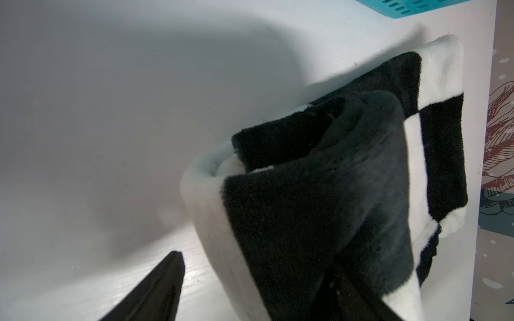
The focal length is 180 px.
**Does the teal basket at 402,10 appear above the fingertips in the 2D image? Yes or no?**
Yes.

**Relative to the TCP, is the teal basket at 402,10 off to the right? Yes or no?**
Yes.

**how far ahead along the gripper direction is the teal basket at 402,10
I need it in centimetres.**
14.8 centimetres.

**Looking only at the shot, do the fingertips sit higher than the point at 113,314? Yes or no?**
Yes.

